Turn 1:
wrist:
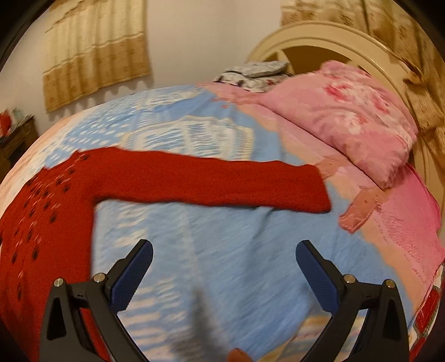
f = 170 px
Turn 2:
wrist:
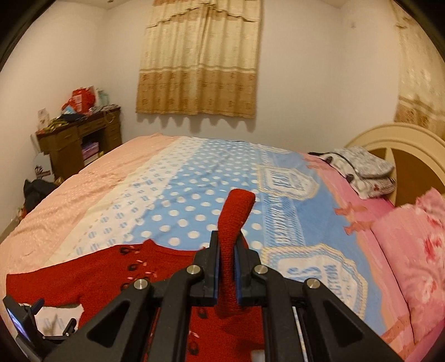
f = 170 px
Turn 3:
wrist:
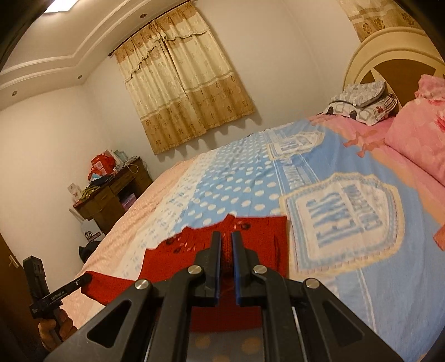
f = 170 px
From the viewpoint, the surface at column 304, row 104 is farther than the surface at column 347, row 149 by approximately 111cm.
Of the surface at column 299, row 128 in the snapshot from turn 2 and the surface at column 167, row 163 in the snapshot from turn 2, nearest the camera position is the surface at column 167, row 163 in the snapshot from turn 2.
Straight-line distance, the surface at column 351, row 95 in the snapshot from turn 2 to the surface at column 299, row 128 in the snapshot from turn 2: 78cm.
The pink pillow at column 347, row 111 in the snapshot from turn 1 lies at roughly 33cm from the camera.
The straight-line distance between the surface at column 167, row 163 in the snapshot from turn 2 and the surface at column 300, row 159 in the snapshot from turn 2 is 82cm.
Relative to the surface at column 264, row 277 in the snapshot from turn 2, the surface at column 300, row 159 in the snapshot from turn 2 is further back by 97cm.
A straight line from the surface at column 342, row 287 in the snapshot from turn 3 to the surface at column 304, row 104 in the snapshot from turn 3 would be 196cm long.
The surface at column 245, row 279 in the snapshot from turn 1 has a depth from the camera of 15cm.
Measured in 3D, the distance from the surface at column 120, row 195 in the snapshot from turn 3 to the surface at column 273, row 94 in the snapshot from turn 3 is 229cm.
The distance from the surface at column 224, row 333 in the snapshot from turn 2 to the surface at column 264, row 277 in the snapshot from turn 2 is 27cm.
